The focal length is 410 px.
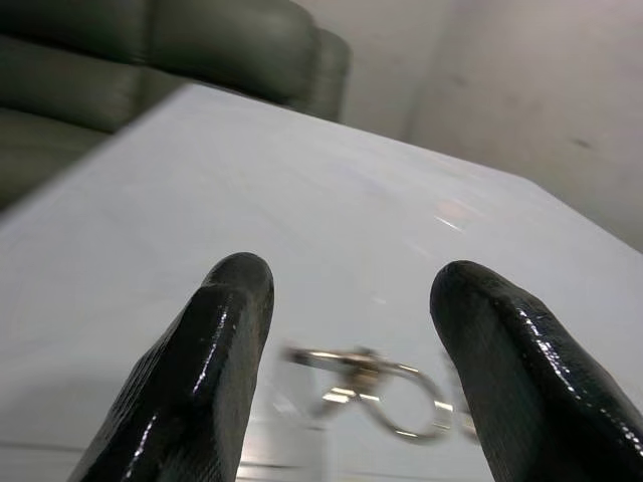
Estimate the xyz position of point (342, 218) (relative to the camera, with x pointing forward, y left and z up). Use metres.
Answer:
(0.367, -0.012, 0.020)

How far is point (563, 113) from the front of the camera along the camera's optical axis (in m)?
0.966

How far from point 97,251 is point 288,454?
14.7 cm

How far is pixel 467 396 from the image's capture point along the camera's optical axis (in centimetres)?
8.5

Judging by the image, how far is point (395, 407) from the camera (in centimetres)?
18.6

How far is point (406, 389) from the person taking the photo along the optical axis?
0.649 feet

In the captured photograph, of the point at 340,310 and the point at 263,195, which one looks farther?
the point at 263,195

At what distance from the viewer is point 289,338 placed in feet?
0.663

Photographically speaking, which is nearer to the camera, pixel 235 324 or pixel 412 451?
pixel 235 324

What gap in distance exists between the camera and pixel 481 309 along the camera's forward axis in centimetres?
8.0

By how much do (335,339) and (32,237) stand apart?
16.6 centimetres

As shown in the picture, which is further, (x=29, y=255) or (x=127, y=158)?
(x=127, y=158)

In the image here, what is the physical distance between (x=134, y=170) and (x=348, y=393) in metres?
0.247

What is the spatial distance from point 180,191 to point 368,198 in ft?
0.670

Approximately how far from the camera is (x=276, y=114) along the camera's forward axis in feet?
2.316

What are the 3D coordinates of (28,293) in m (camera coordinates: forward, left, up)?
(0.174, 0.131, -0.023)

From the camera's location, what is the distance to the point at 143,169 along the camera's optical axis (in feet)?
1.070

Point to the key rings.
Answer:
(372,386)
